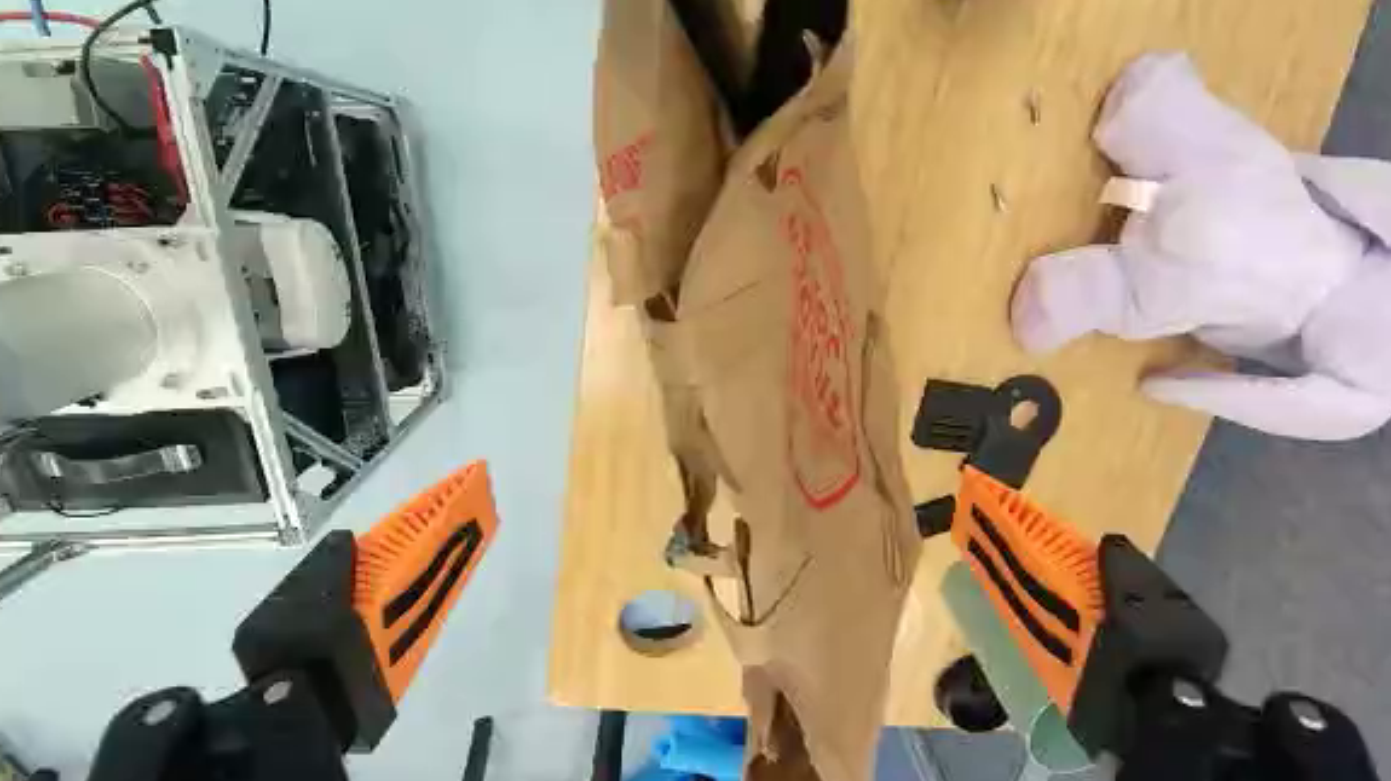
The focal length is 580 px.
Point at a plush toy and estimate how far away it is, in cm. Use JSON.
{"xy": [1244, 257], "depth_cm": 37.2}
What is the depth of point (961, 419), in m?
0.519
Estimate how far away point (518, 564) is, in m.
1.329
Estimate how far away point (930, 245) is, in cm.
47.5
